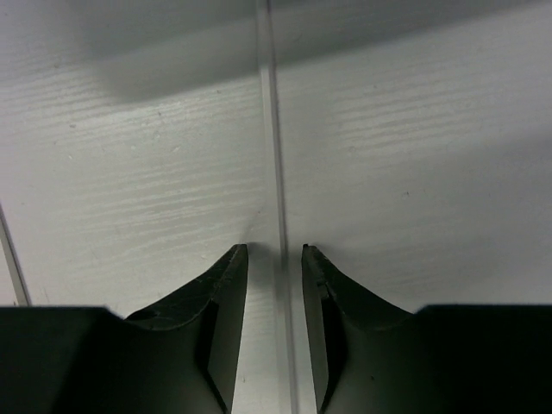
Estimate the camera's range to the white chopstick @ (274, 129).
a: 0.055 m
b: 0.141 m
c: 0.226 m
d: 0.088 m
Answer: b
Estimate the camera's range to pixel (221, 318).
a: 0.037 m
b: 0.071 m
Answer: b
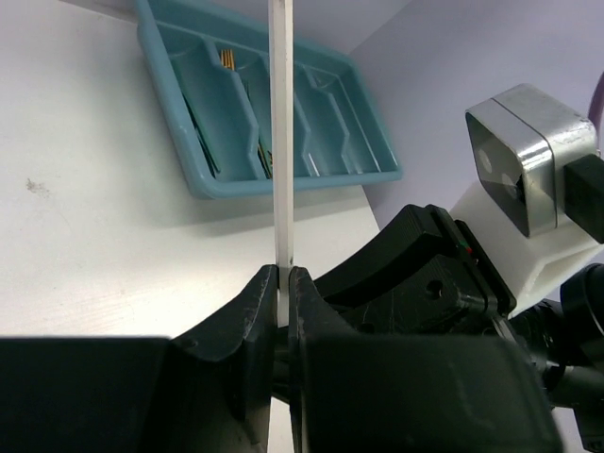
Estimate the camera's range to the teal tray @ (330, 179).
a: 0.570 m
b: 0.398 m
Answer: a
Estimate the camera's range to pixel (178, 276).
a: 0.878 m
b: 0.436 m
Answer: b
